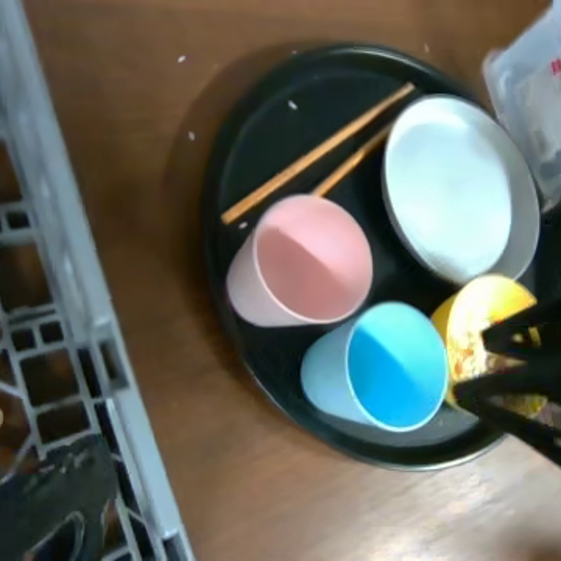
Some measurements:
Which is farther from the fingertips of the gripper in this image, the light-blue cup at pixel (376,360) or the yellow bowl at pixel (494,296)?
Answer:
The yellow bowl
Can you tell me which way the gripper should slide sideways to line up with the pink cup at pixel (299,270)?
Answer:
Left
fingertips to the right of the pale round plate at pixel (458,184)? Answer yes or no.
Answer:
No
Using the pale round plate at pixel (458,184) as the origin, is the light-blue cup at pixel (376,360) up or down along the image's vertical axis?
Answer:
Down
in the photo, does the pink cup at pixel (299,270) have to go down or up to get to the pale round plate at pixel (458,184)?
Answer:
Up
